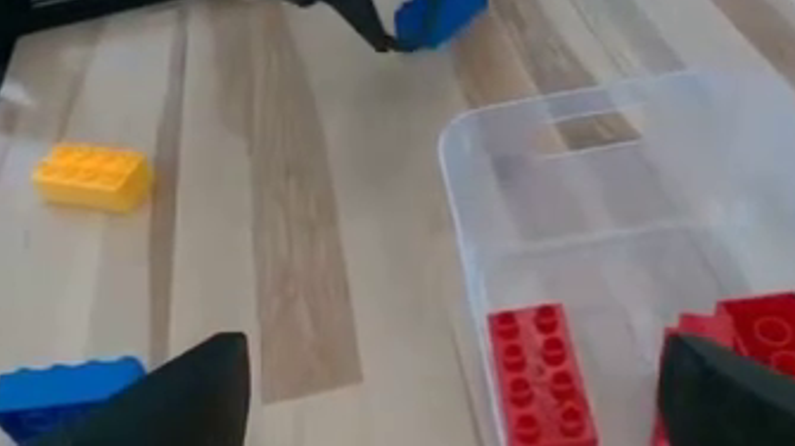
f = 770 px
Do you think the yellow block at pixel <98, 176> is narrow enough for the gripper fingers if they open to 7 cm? Yes
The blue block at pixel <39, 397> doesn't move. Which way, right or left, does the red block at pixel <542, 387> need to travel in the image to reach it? Left
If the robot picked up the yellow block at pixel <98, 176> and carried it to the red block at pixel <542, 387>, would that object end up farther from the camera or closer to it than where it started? Closer
